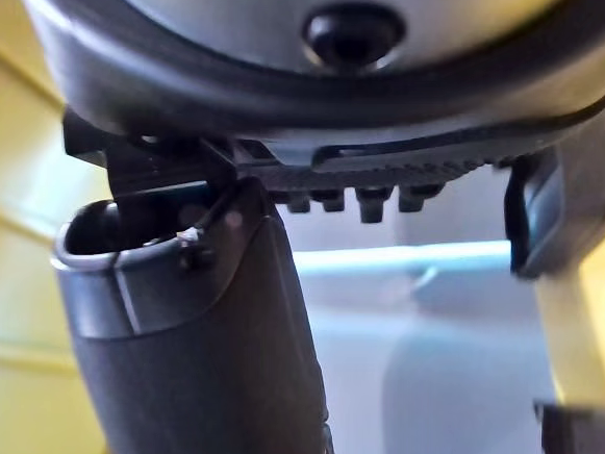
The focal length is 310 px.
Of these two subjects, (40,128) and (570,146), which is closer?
(570,146)

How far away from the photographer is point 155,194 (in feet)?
0.22

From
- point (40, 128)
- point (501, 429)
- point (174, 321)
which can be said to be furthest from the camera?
point (501, 429)

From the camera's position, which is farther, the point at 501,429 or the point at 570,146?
the point at 501,429

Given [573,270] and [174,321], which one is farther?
[573,270]

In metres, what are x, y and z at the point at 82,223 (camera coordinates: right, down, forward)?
(-0.047, -0.001, 0.069)

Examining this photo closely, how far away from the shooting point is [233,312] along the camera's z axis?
2.57 inches

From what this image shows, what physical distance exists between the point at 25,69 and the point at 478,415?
32.3cm

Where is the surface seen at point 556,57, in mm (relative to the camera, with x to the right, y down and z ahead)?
(41, -27, 49)

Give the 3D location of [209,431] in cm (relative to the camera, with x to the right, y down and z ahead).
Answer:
(-2.0, 4.5, 6.9)

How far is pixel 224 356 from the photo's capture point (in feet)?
0.22

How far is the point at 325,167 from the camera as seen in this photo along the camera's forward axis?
6.7 centimetres

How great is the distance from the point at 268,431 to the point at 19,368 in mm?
156

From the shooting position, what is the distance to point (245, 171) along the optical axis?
0.08 m

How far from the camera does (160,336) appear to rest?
2.43 inches

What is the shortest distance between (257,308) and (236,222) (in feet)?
0.07

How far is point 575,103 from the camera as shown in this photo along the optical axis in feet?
0.20

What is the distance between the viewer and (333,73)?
0.162 feet

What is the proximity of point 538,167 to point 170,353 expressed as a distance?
0.12 m

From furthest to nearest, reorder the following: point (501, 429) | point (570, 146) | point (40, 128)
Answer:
point (501, 429) > point (40, 128) > point (570, 146)

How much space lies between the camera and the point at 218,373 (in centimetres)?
6.8

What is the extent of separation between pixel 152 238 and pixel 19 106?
12.2 centimetres
